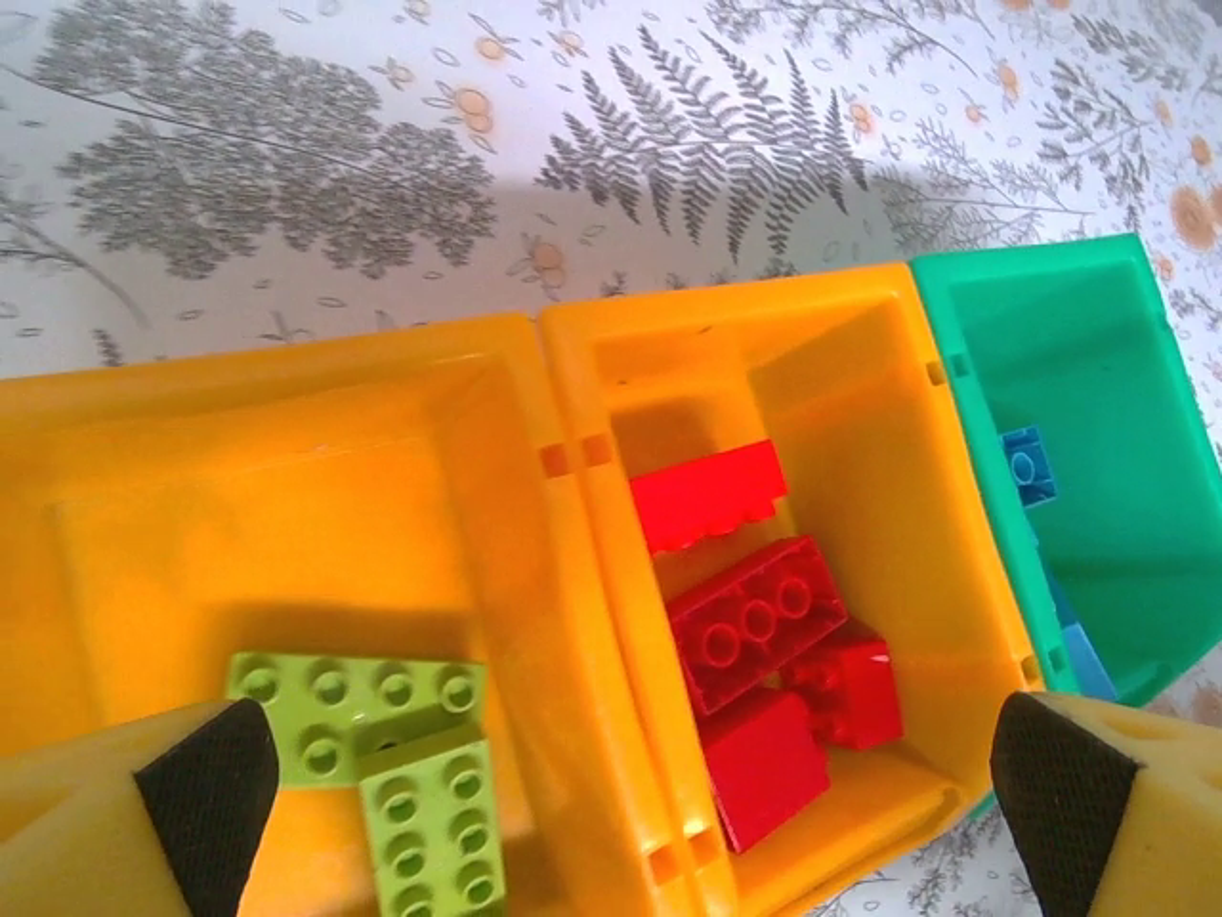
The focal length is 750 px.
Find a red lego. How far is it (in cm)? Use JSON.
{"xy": [701, 497], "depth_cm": 22.6}
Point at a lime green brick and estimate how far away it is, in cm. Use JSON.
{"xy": [337, 707], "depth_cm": 18.6}
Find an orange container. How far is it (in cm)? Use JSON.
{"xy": [816, 363], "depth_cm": 25.0}
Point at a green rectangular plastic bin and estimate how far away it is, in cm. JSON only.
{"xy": [1054, 335], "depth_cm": 29.9}
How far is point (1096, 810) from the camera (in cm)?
7.5
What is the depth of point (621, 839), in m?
0.163
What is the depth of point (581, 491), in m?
0.165
